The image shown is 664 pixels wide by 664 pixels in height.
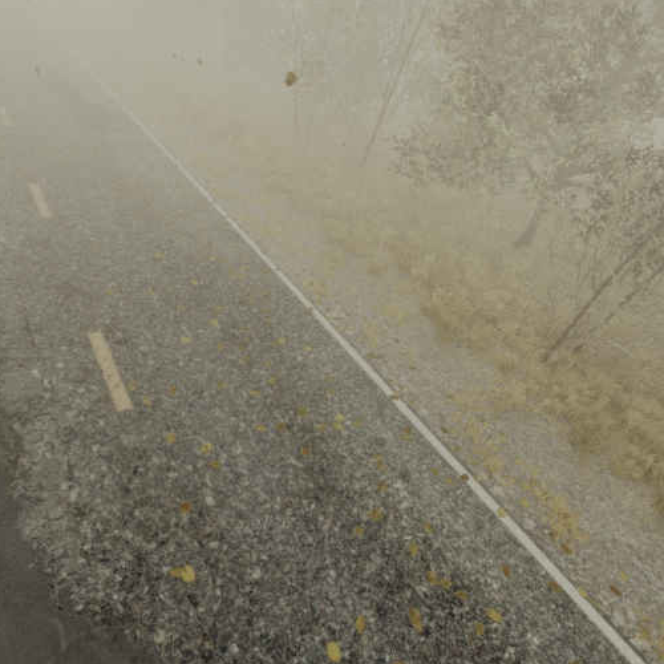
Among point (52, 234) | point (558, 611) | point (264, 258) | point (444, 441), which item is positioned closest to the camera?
point (558, 611)

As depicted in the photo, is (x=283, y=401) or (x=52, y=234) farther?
(x=52, y=234)

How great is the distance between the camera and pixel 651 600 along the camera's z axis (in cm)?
513

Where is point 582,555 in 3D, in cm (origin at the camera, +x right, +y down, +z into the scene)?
(309, 280, 536)

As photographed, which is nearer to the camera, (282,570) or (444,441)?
(282,570)

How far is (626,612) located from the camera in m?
4.88

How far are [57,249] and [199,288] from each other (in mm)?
2453

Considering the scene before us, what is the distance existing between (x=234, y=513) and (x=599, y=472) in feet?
18.5

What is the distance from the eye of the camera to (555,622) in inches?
173

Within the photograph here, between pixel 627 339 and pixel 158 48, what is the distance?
2556 centimetres

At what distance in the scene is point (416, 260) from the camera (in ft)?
36.3

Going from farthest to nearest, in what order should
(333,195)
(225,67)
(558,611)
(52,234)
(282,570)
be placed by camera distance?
(225,67), (333,195), (52,234), (558,611), (282,570)

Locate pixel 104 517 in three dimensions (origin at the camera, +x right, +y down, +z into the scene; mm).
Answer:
(-2187, 1776, 3816)

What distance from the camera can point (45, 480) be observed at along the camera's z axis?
12.9 feet

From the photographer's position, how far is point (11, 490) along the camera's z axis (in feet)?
12.4

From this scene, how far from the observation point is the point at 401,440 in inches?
228

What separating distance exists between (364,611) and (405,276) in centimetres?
761

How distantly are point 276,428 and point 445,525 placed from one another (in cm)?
229

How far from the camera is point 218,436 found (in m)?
4.91

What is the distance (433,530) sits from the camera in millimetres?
4751

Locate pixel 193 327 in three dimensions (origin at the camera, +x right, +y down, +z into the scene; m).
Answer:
(-2.13, -0.06, 6.34)

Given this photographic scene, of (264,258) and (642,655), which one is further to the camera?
(264,258)

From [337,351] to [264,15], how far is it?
21539 millimetres
